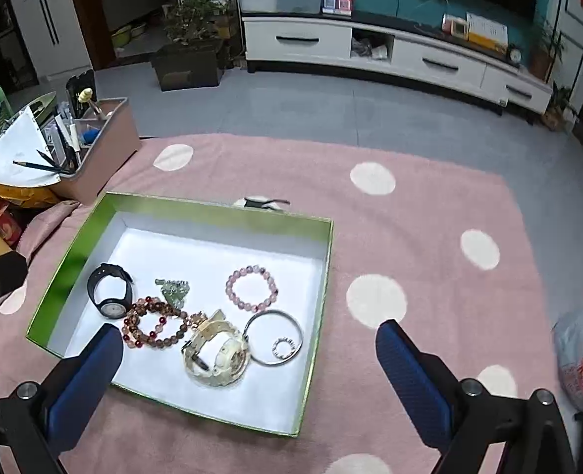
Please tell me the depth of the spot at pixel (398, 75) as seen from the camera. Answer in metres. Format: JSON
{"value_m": 1.5}

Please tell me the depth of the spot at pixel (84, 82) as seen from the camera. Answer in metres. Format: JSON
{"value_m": 0.4}

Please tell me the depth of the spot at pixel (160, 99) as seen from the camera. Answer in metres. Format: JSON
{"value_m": 1.5}

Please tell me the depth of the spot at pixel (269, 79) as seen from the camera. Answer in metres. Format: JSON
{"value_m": 1.6}

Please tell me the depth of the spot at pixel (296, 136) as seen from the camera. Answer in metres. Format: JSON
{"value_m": 1.3}

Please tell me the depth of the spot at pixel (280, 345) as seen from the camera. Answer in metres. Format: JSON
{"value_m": 0.3}

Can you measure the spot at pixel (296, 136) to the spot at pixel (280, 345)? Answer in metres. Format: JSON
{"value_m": 1.1}

